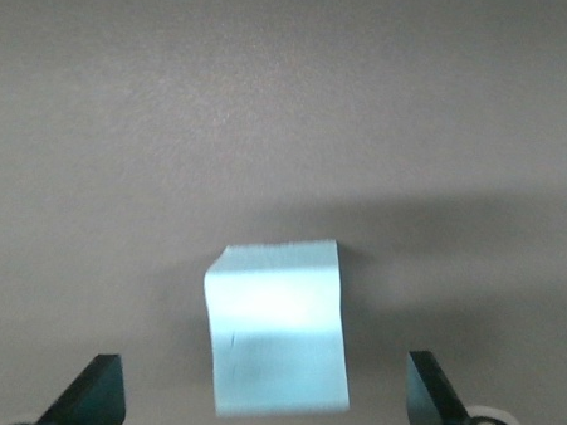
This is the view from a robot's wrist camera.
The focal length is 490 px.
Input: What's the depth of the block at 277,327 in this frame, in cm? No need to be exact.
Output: Roughly 20 cm from the viewpoint.
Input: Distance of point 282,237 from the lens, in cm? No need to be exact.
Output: That's 25 cm.
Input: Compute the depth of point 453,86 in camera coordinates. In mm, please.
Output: 241 mm.
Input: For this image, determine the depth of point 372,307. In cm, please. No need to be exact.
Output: Approximately 26 cm.
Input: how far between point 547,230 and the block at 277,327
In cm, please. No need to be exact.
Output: Looks like 15 cm.
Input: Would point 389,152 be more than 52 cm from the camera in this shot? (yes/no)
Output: no
